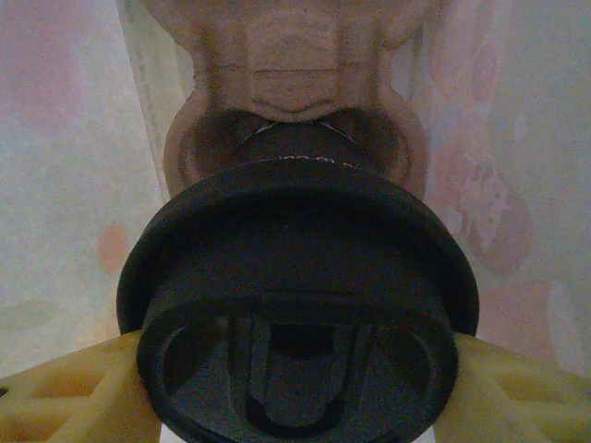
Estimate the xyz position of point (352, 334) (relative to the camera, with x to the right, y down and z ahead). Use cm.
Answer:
(1.2, 2.3, 7.3)

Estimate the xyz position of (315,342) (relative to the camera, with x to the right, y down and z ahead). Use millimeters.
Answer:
(4, 25, 74)

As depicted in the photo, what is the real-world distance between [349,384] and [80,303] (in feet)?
0.74

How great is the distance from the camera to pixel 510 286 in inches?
8.89

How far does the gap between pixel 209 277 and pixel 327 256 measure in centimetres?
2.3

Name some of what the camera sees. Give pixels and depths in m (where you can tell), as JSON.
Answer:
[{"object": "brown pulp cup carrier", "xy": [295, 82]}, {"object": "takeout coffee", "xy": [295, 314], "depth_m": 0.064}]

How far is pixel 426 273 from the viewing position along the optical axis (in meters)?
0.08

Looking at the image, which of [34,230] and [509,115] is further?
[34,230]

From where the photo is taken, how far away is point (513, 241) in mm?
209

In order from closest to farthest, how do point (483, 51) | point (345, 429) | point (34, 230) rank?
point (345, 429), point (483, 51), point (34, 230)

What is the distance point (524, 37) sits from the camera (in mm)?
156

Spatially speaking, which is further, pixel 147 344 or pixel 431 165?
pixel 431 165

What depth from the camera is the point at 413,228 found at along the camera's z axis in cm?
8.0

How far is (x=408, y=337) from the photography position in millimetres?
73

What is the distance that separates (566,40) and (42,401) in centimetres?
21.7

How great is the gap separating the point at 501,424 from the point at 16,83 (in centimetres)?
22.4

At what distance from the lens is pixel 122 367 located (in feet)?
0.24

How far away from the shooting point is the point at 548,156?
18.3 centimetres
